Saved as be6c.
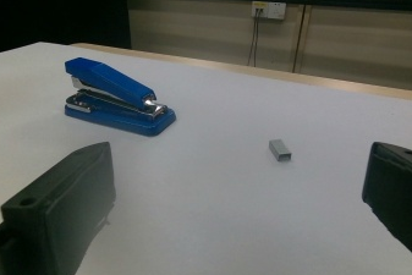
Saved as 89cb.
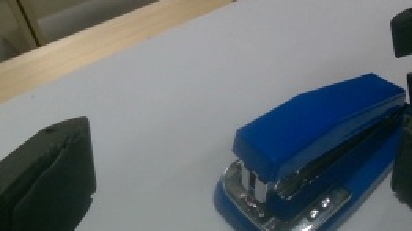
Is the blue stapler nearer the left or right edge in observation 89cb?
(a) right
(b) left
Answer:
a
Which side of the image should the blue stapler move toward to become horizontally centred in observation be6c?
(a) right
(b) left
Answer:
a
